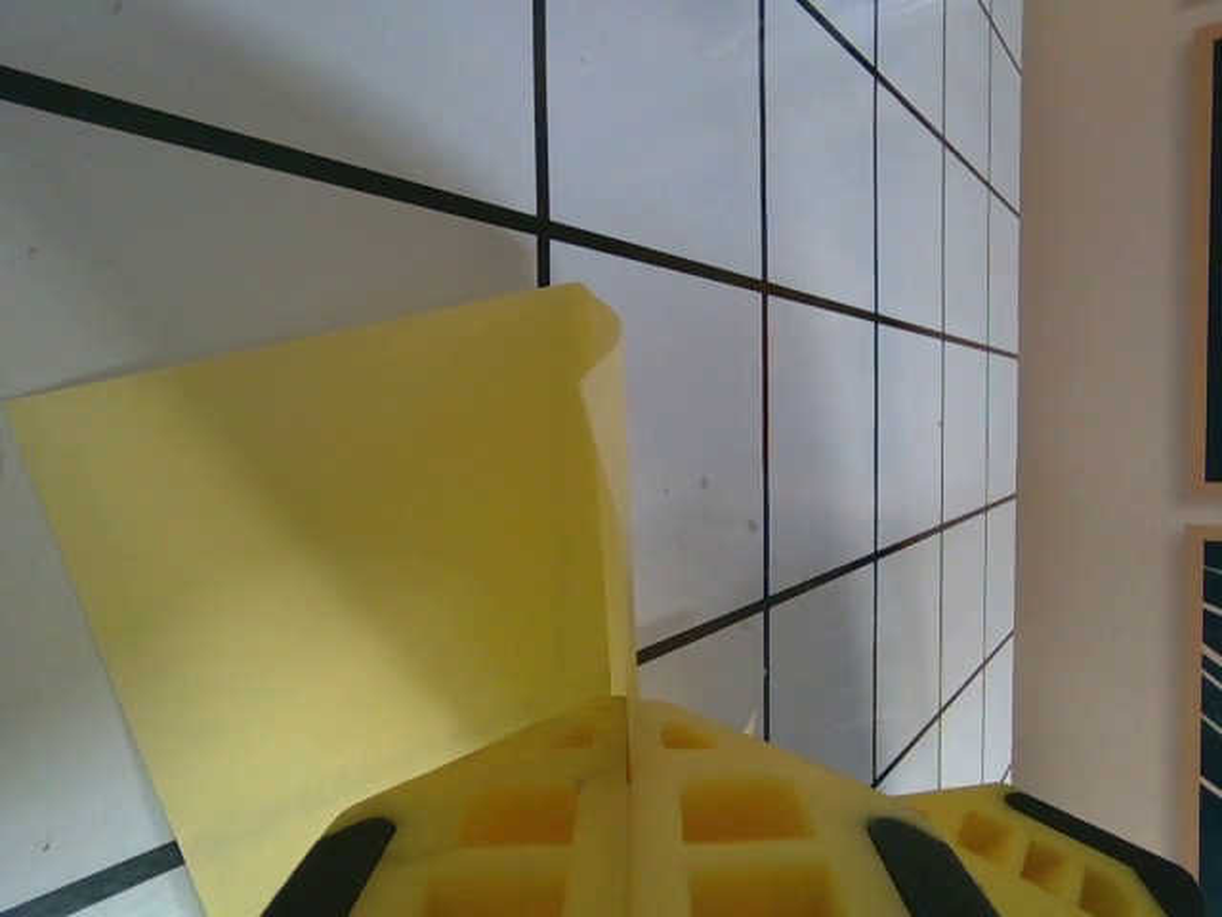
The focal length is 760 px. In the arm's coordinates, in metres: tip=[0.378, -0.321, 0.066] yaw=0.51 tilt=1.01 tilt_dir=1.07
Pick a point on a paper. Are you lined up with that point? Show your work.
Paper: at (346, 553)
Going straight down, the gripper lands at: (366, 669)
Error right in the image ~ -0.004 m
Error up in the image ~ 0.020 m
Image right, in the arm's axes = (cos(yaw), sin(yaw)) = (cos(0.51), sin(0.51)) = (0.873, 0.488)
Image up, in the arm's axes = (-sin(yaw), cos(yaw)) = (-0.488, 0.873)
Move = error right * image right + error up * image up = -0.004 * (0.873, 0.488) + 0.020 * (-0.488, 0.873) = (-0.013, 0.016) m
Goal = tip + move = (0.378, -0.321) + (-0.013, 0.016) = (0.365, -0.305) m
Distance to move = sqrt((-0.013)**2 + 0.016**2) = 0.021 m
Lined up (within 0.02 m)? 0.021 >= 0.02, so no
